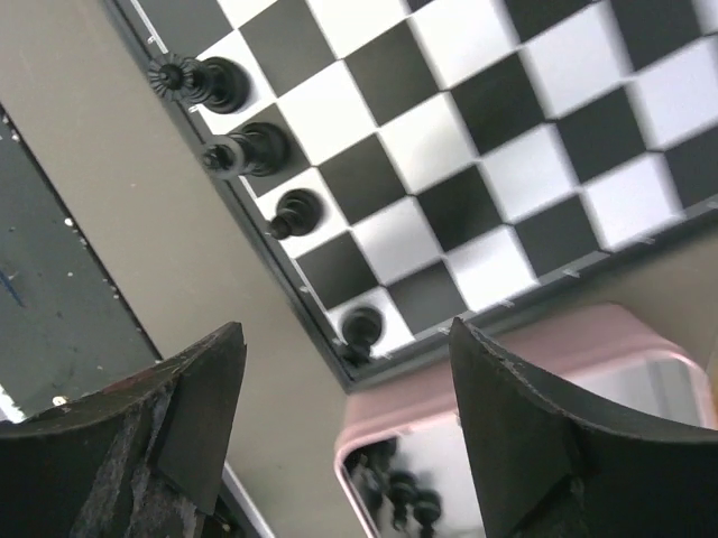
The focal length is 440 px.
Is the strip of image to the left of the black chessman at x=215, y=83 wider than the strip to its right?
Answer: No.
If the black chessman is the target, which direction of camera turn would correct the aim, left or right?
Answer: Left.
